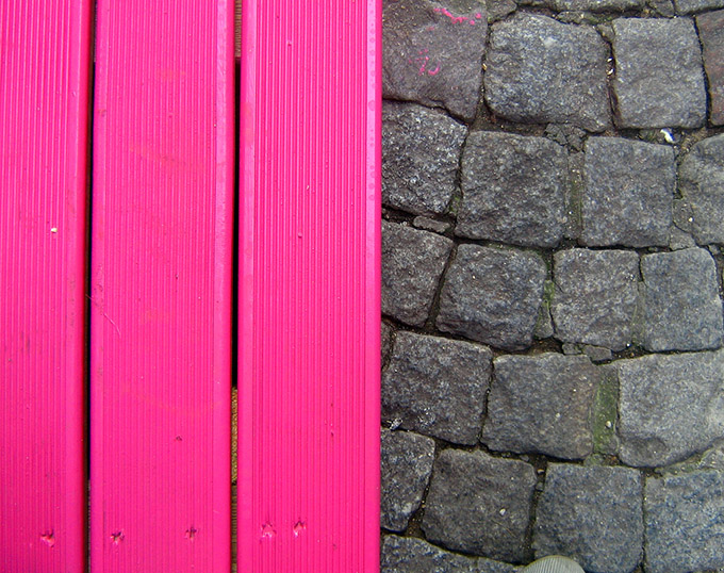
Which has the lower depth value, the point at x=325, y=14 or the grey stone block at x=547, y=72? Tell me briefly.

I'd say the point at x=325, y=14.

Let me check the distance from the point at x=521, y=72 to the grey stone block at x=547, y=72. Measure in inches. No need to be exact. Tell me briefly.

Around 1 inch, point to point.

depth from camera for the point at x=307, y=215
Measure in inches. No need to be exact. Tell me briefly.

Estimated at 18 inches.

What is the depth value of the point at x=496, y=12 (inches)? No need to be exact. Tell me briefly.

It's about 26 inches away.

I want to know how far the point at x=521, y=72 is from the camera. Measure in inches. No need to be exact. Tell me briefly.

Roughly 25 inches from the viewpoint.

Please give distance of the point at x=325, y=14 from the point at x=307, y=215. Measure in inches. No need to be exact. Tell me briefly.

About 5 inches, straight-line.

